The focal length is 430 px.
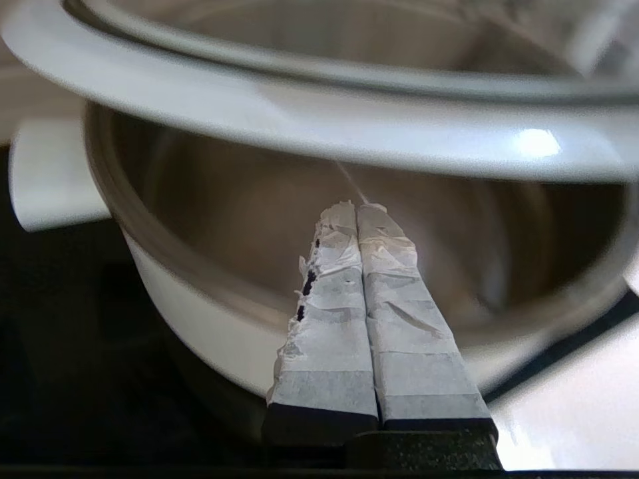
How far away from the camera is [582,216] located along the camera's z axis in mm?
270

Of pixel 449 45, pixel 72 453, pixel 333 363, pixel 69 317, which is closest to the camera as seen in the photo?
pixel 333 363

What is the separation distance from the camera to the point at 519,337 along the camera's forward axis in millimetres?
175

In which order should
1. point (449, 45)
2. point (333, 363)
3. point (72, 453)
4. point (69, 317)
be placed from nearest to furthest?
point (333, 363) < point (72, 453) < point (69, 317) < point (449, 45)

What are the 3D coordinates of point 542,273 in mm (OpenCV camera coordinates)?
(142, 22, 272)

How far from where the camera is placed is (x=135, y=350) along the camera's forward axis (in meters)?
0.263

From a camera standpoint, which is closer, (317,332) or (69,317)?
(317,332)

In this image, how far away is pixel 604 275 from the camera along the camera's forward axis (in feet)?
0.652

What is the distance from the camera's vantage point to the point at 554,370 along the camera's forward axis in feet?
0.943

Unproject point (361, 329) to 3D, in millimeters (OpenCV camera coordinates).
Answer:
(9, 19, 90)

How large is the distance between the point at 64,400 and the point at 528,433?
0.275 m

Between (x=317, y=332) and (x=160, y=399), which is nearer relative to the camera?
(x=317, y=332)

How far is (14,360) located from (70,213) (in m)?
0.106

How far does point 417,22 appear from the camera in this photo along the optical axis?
361mm

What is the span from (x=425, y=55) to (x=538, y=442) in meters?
0.304

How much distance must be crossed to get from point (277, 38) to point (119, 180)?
0.244 meters

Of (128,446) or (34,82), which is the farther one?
(34,82)

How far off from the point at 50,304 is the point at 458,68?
35.2 cm

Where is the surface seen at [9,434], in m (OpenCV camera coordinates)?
(-0.167, 0.105, 0.229)

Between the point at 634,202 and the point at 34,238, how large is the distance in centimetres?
37.9

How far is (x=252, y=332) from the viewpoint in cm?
18.4

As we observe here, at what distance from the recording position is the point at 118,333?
26.9 centimetres

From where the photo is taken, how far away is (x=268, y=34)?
37.3 centimetres
